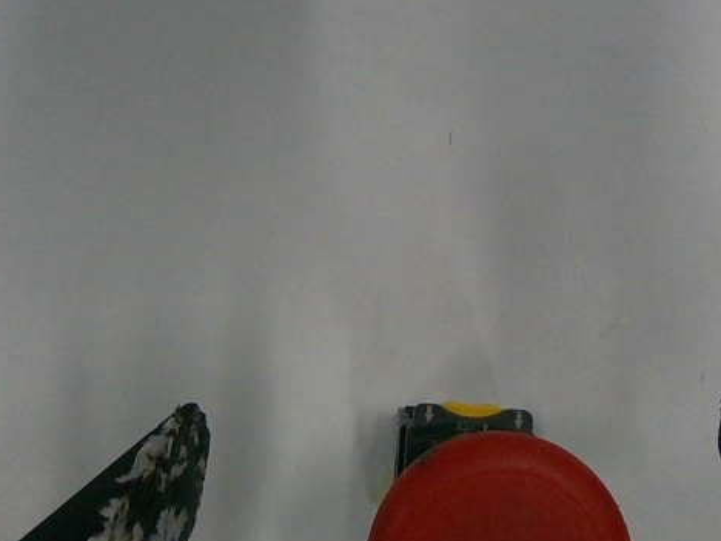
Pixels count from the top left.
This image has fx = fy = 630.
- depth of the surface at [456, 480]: 87 millimeters
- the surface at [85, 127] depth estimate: 177 millimeters
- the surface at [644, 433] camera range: 153 millimeters
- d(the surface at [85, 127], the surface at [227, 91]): 39 millimeters
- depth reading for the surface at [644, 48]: 174 millimeters
